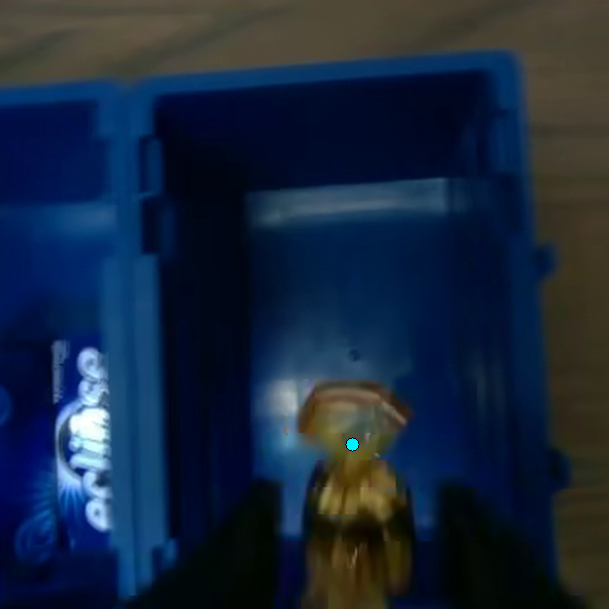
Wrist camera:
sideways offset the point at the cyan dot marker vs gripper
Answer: left by 0.2 centimetres
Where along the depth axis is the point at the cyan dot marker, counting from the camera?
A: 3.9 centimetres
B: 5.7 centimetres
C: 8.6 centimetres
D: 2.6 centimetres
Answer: C: 8.6 centimetres
